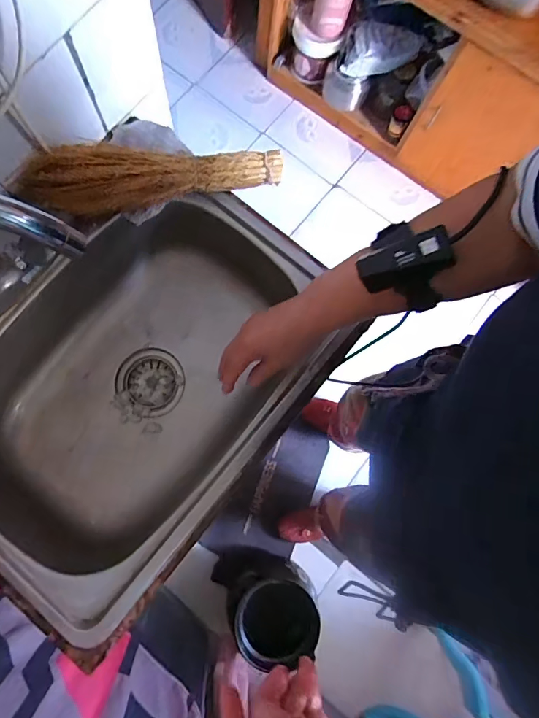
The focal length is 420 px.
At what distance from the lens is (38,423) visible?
22.93 inches

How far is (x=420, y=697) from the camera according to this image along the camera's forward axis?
3.205 feet

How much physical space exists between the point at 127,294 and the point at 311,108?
105.7 cm

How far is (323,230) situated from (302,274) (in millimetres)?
817

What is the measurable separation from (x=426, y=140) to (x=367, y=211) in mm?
239

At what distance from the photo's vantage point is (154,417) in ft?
2.080

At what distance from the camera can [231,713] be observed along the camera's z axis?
0.304 meters

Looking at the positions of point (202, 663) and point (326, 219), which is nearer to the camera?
point (202, 663)

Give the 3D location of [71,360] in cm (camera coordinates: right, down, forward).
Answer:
(-31.1, 0.0, 60.8)

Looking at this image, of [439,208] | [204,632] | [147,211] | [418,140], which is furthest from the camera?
[418,140]

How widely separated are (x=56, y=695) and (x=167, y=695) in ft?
0.704

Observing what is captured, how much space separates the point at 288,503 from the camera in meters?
1.152

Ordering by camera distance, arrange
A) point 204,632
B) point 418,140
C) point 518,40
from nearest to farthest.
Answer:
point 518,40, point 204,632, point 418,140

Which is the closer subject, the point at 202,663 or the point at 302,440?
the point at 202,663

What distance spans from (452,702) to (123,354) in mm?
1005

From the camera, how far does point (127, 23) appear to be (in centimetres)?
46.0

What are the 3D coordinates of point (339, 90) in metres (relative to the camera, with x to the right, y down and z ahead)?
(0.185, -0.786, 1.213)

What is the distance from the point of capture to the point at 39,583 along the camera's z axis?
45.7 cm

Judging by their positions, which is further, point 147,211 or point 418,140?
point 418,140

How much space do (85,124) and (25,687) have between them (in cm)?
70.9

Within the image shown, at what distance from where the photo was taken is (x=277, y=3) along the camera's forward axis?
1.092 m

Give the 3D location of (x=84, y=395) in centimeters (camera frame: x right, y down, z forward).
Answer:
(-29.1, 5.3, 60.9)

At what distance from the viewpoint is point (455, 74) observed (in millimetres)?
949
